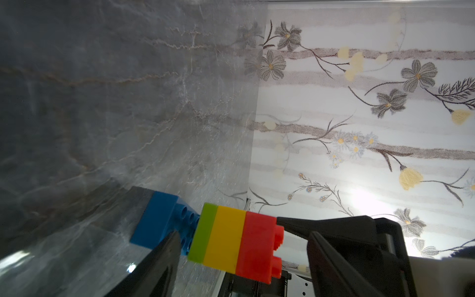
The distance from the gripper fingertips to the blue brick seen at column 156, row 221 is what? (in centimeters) 5.7 centimeters
